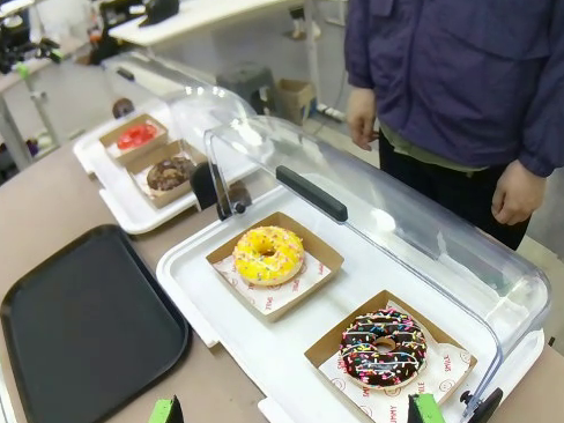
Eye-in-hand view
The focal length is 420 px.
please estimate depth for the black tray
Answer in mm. The black tray sits about 530 mm away.
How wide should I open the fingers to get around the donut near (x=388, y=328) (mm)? About 89 mm, judging by the image.
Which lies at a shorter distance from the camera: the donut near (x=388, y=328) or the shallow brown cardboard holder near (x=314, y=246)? The donut is in front.
